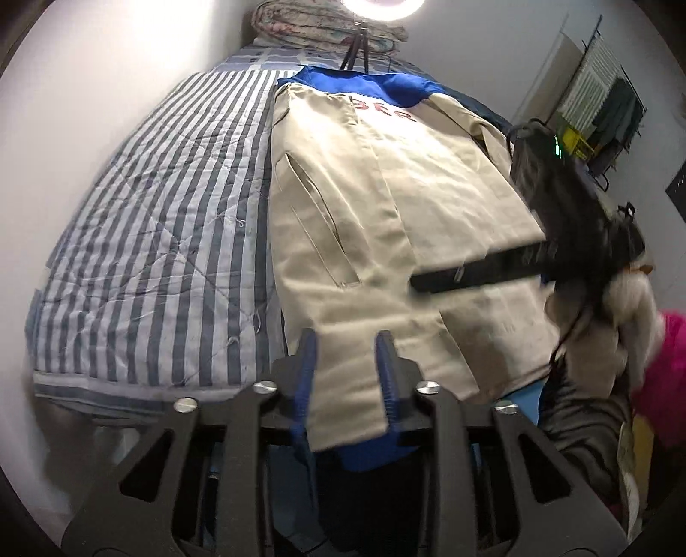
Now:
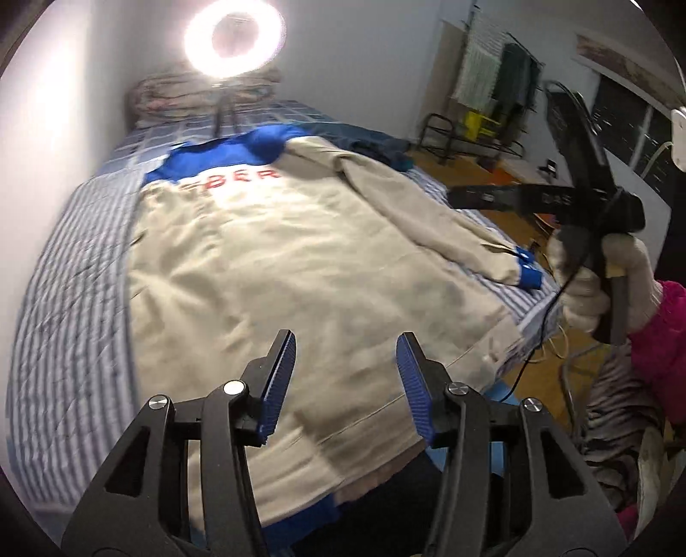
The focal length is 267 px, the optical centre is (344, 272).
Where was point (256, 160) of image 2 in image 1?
[391, 101]
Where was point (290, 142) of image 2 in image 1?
[433, 95]
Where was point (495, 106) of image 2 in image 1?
[593, 133]
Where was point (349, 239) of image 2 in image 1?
[481, 193]
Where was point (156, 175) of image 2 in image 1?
[293, 80]
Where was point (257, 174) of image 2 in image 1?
[395, 112]
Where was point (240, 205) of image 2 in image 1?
[386, 130]
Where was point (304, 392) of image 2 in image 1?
[447, 300]
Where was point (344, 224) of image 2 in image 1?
[477, 179]
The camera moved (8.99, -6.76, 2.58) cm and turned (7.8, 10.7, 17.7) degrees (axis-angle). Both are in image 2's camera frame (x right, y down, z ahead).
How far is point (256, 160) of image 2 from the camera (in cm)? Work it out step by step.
In image 1: (391, 101)
Lens distortion: too large to triangulate
Depth by eye ≈ 51.0 cm
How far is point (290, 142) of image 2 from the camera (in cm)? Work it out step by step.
In image 1: (433, 95)
Lens distortion: too large to triangulate
Depth by eye ≈ 46.9 cm
